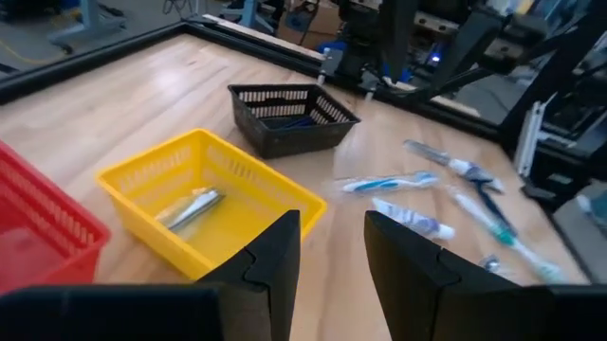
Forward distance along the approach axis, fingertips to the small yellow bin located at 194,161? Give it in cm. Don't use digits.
Twenty centimetres

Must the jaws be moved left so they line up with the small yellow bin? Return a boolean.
True

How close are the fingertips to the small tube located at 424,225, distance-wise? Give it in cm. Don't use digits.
Twenty-seven centimetres

